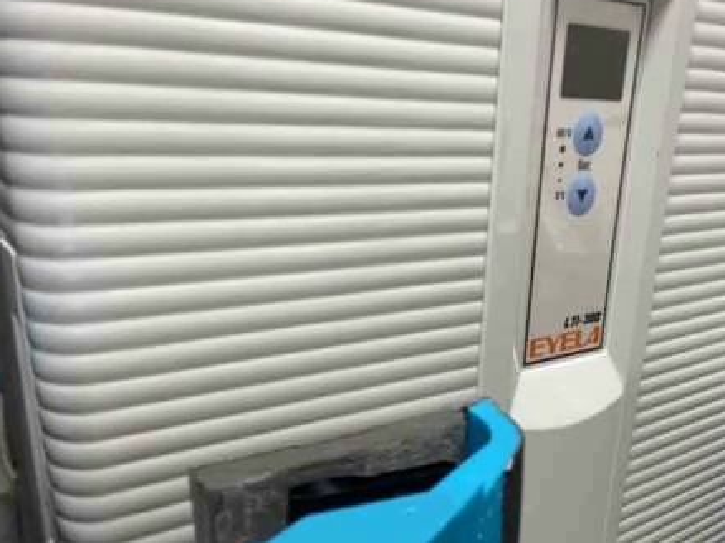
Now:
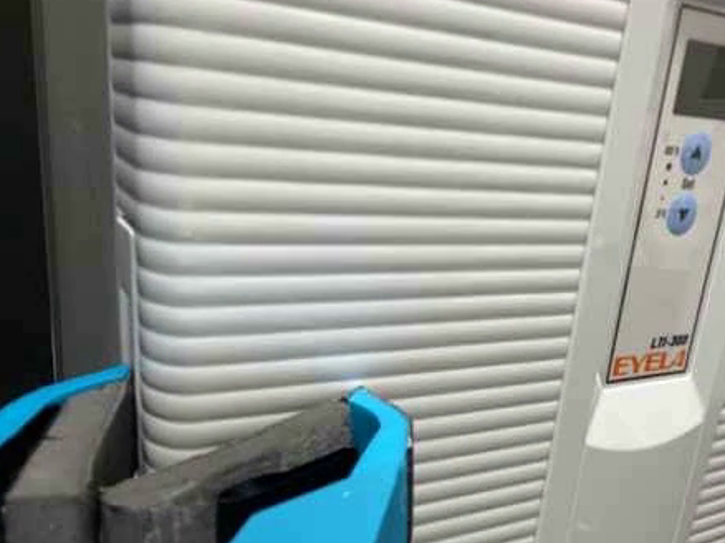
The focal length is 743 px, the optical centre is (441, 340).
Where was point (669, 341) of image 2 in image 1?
[582, 320]
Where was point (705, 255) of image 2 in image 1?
[609, 233]
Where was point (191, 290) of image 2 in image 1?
[78, 306]
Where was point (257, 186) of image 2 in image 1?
[138, 195]
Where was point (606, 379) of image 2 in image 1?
[523, 362]
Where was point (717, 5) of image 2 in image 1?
out of view
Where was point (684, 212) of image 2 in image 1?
[583, 193]
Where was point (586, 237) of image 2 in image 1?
[488, 224]
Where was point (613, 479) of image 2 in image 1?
[539, 458]
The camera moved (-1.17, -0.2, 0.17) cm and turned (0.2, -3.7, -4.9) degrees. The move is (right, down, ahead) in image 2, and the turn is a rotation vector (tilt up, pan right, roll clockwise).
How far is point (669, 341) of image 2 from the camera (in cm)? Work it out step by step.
Match in image 1: (582, 320)
Lens distortion: small
Without the rotation = (582, 320) rotated by (-0.2, 3.7, 4.9) degrees = (633, 337)
Parallax in x = 633 - 669 = -36 px
Pixels from centre = 633 - 441 = 192 px
Depth = (focal length * move right - pixels from centre * move ahead) / parallax = (743 * (-1.17) - 192 * 0.17) / (-36) = (-869.31 - 32.64) / (-36) = -901.95 / (-36) = 25.1 cm
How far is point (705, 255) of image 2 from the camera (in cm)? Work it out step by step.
Match in image 1: (609, 233)
Lens distortion: small
Without the rotation = (609, 233) rotated by (-0.2, 3.7, 4.9) degrees = (669, 251)
Parallax in x = 669 - 705 = -36 px
Pixels from centre = 669 - 441 = 228 px
Depth = (focal length * move right - pixels from centre * move ahead) / parallax = (743 * (-1.17) - 228 * 0.17) / (-36) = (-869.31 - 38.76) / (-36) = -908.07 / (-36) = 25.2 cm
